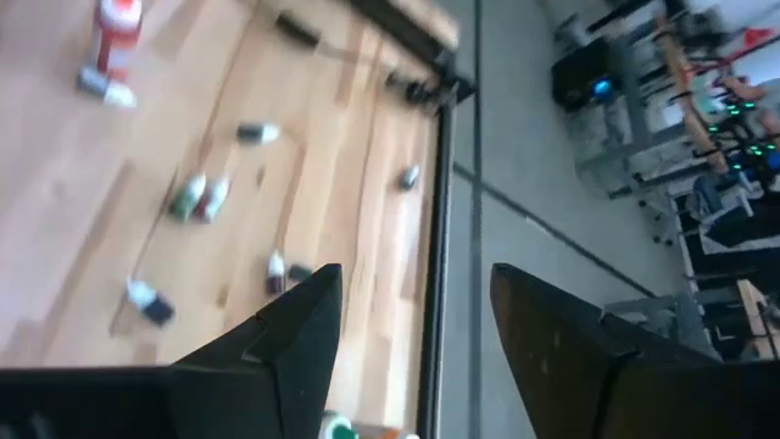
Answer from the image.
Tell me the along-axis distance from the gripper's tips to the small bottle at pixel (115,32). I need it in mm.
Roughly 271 millimeters.
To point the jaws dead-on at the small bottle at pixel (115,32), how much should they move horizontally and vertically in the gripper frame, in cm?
24.2 centimeters to the left and 8.6 centimeters up.
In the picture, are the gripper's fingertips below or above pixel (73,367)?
Above.
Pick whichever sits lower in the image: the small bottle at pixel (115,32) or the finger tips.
The finger tips.
